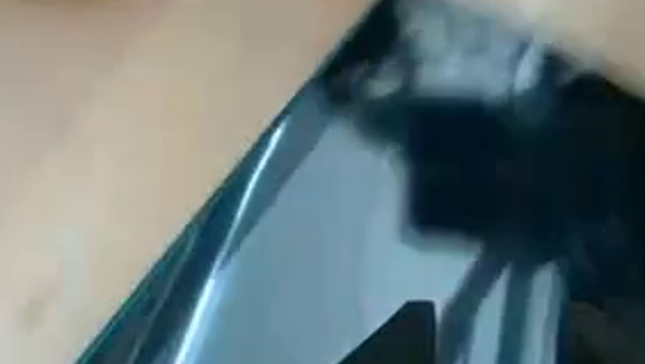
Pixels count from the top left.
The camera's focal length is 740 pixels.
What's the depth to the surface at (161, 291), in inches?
Approximately 6.2 inches.
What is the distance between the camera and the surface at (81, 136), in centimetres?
That's 17.6 centimetres.
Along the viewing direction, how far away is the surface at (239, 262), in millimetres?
The surface at (239, 262) sits about 159 millimetres away.
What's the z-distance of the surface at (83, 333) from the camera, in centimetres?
Looks like 15.1 centimetres.
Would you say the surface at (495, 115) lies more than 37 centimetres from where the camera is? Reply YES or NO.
NO
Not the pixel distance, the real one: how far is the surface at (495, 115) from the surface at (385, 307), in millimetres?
About 63 millimetres apart.
